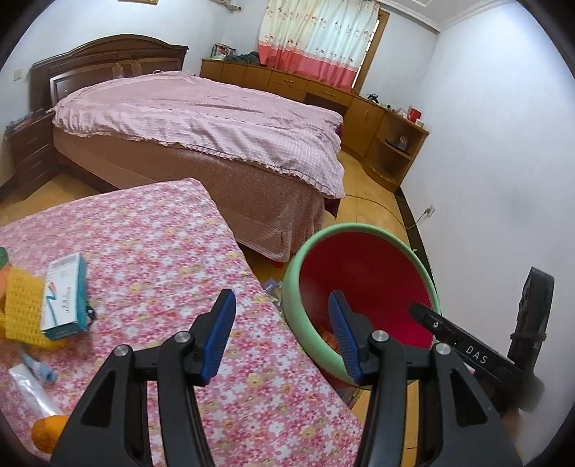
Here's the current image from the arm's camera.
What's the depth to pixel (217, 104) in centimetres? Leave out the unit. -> 104.8
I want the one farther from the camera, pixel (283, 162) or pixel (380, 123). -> pixel (380, 123)
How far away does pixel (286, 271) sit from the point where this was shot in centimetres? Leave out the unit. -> 26.7
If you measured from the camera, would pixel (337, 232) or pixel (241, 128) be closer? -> pixel (337, 232)
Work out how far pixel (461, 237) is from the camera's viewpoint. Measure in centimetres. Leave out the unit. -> 96.7
